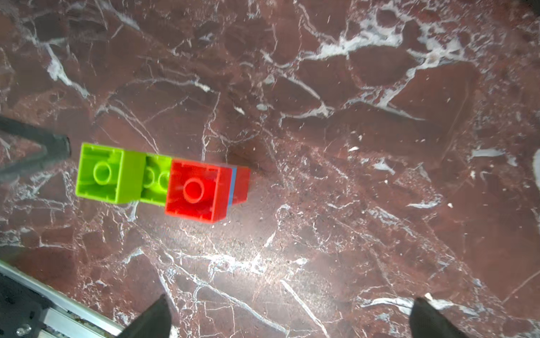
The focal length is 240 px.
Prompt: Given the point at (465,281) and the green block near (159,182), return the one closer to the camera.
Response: Closer: the green block near (159,182)

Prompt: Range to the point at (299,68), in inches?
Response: About 11.3in.

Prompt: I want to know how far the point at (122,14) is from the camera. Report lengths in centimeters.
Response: The camera is 32.3cm from the point at (122,14).

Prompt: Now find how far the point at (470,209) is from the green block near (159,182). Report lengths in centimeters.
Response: Roughly 31.6cm.

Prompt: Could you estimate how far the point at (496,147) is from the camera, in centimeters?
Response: It's roughly 25.0cm from the lens.

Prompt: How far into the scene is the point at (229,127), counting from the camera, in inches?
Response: Looks like 11.8in.

